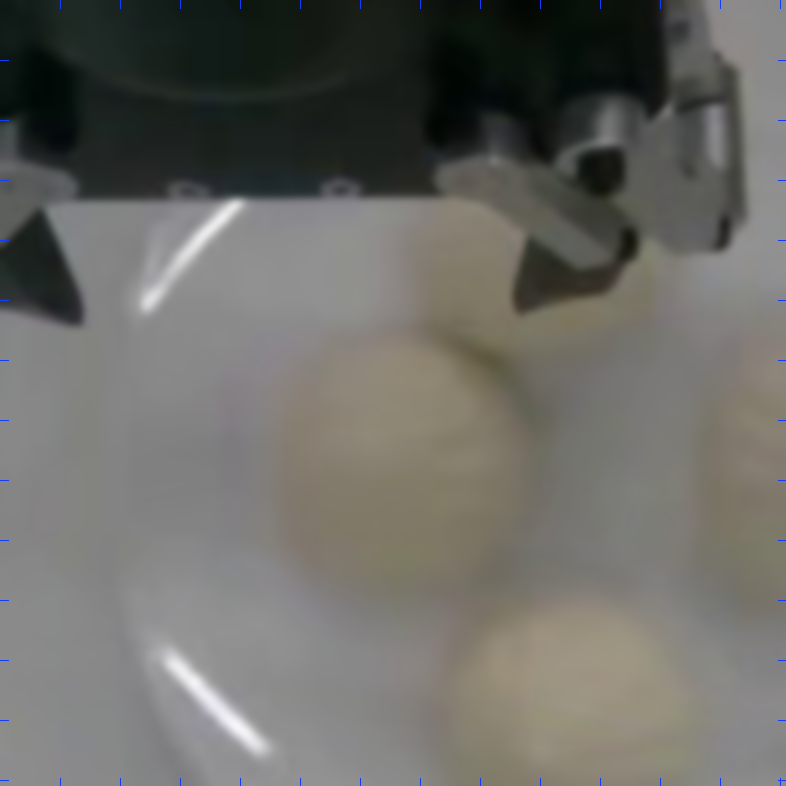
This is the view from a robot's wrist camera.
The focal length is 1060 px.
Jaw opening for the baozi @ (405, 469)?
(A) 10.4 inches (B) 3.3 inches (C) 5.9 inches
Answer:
B
